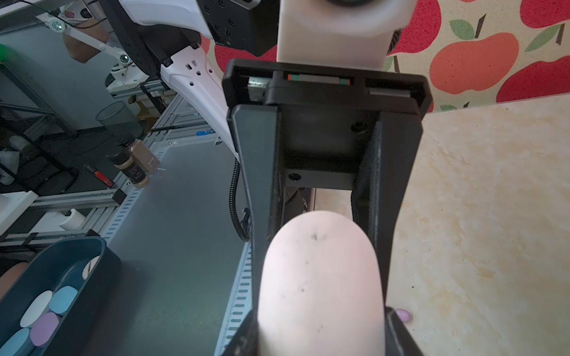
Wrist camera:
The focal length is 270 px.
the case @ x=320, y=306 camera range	7.6cm
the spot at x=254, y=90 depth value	13.0cm
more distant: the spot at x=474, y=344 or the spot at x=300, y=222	The spot at x=474, y=344
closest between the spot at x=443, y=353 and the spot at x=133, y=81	The spot at x=443, y=353
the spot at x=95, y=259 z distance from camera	60.7cm
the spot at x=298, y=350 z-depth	7.4cm
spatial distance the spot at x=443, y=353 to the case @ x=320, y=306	36.6cm
